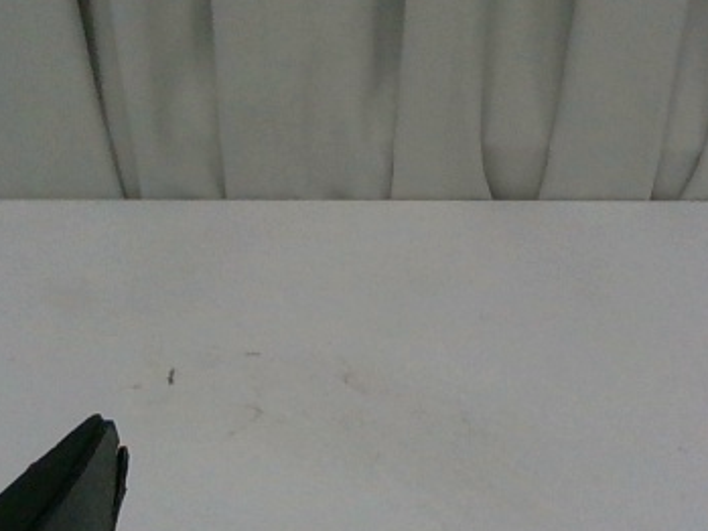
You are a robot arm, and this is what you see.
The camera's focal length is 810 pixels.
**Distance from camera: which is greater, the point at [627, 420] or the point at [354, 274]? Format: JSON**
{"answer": "point at [354, 274]"}

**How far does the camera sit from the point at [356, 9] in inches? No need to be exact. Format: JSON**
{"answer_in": 23}

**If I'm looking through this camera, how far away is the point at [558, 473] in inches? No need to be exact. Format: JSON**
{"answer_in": 18}

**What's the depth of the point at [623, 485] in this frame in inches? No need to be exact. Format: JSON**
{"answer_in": 17}

